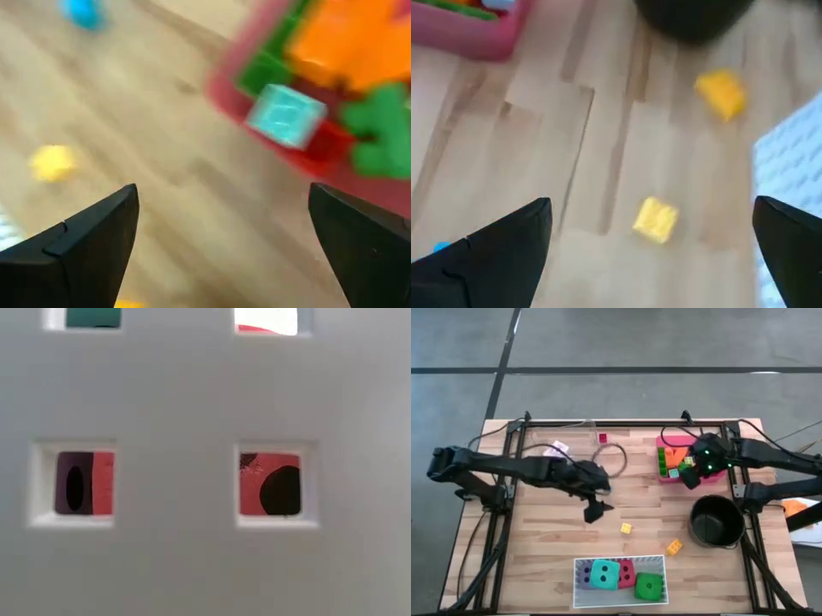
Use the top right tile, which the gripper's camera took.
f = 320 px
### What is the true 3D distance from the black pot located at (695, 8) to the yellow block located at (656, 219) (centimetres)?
about 23 cm

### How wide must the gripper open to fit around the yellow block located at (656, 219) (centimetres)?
about 4 cm

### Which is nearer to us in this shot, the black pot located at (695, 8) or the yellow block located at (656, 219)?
the yellow block

